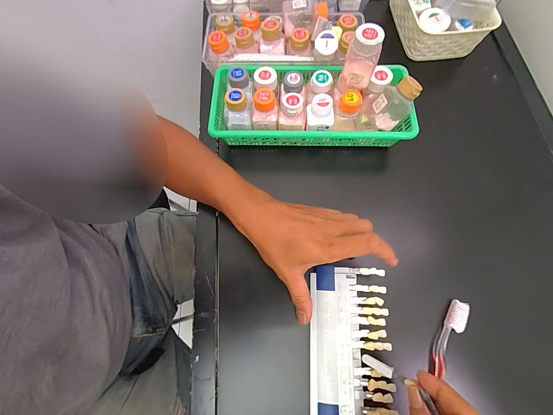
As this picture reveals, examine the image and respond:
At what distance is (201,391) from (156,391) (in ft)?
0.617

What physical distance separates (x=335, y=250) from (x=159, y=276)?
353 millimetres

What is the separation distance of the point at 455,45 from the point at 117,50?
0.636 metres

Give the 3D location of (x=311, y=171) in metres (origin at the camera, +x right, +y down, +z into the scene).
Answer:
(0.066, -0.067, 0.459)

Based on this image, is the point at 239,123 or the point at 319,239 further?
the point at 239,123

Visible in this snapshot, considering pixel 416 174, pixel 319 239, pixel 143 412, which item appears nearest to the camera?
pixel 319 239

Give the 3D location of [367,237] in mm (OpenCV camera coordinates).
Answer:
(97, 32, 260)

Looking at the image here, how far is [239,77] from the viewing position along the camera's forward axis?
0.368m

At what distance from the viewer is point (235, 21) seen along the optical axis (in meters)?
0.434

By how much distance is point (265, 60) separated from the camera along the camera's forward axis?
39.5cm

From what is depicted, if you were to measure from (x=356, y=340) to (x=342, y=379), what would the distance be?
0.046 meters

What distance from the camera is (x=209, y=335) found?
317 millimetres

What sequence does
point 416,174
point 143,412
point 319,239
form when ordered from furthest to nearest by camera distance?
1. point 416,174
2. point 143,412
3. point 319,239

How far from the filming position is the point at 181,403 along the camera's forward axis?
41.8 cm

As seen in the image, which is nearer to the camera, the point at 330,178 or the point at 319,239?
the point at 319,239

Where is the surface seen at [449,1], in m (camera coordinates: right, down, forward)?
(0.294, -0.350, 0.415)

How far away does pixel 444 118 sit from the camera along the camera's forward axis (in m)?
0.556

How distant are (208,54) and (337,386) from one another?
52.5 centimetres

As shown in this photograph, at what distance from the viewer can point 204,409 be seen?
0.953 feet

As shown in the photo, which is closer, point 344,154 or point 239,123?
point 239,123

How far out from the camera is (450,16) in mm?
421

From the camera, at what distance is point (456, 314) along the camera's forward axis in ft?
1.026

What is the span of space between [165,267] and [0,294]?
261 millimetres
